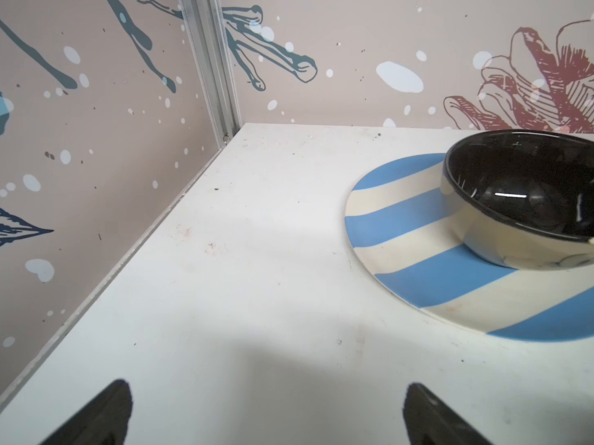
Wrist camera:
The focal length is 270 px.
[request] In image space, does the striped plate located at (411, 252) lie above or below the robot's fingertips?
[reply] above
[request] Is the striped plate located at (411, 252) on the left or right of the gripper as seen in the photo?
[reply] right
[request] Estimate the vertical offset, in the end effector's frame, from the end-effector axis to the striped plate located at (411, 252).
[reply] 2.2 cm down
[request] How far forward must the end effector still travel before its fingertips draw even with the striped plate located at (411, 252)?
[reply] 13.0 cm
